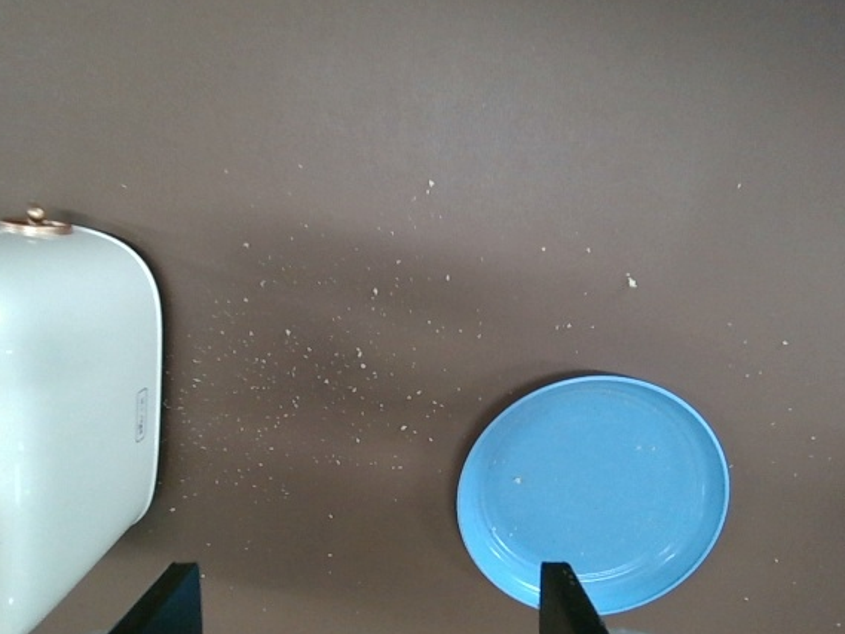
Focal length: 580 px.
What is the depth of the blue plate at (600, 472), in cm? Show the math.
Actual size ≈ 19.7 cm
Edges: (458, 495), (728, 495)
Apparent size = 728 − 458 = 270 px
Depth = focal length × actual size ÷ apparent size = 580 × 19.7 ÷ 270 = 42.3 cm
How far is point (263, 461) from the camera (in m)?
0.45
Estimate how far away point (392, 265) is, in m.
0.40
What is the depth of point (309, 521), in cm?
45.8
